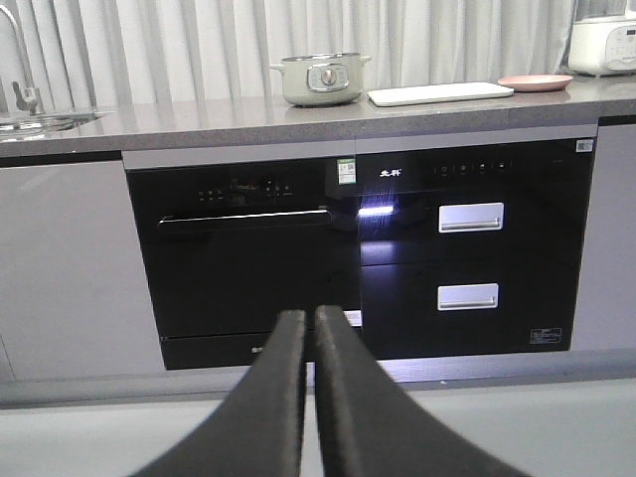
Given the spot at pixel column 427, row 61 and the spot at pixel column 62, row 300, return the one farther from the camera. spot at pixel column 427, row 61
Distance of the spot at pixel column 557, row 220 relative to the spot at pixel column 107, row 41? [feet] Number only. 5.2
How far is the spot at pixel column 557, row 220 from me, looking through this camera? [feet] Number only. 4.2
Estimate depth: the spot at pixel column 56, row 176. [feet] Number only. 4.1
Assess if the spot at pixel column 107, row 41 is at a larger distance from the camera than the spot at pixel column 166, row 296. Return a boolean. True
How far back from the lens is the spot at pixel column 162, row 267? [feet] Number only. 4.4
